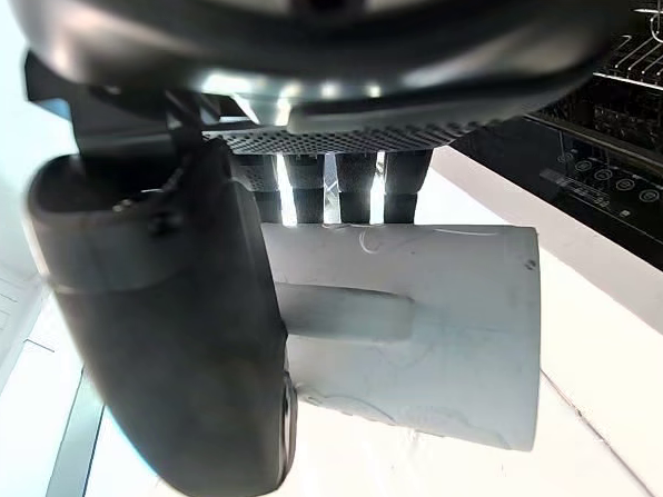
What's the depth of the point at (629, 461) in this frame? ~23.1 inches
How far away from the viewer does the point at (346, 286) sit? ~3.8 inches
What's the depth of the point at (419, 271) in this frame? ~3.7 inches
what depth is the point at (266, 439) at ~2.7 inches
Tell me: the point at (258, 407) or the point at (167, 192), which is nearer the camera? the point at (167, 192)
